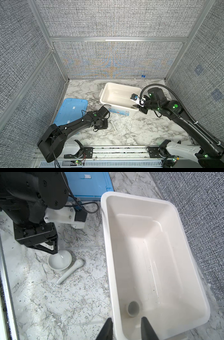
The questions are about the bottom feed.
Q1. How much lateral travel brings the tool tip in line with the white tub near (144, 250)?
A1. 3.1 inches to the right

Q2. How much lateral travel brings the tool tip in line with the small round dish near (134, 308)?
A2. 0.9 inches to the right

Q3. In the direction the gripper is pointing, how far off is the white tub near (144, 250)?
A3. 14.6 inches

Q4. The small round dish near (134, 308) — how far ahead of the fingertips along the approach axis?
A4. 6.9 inches

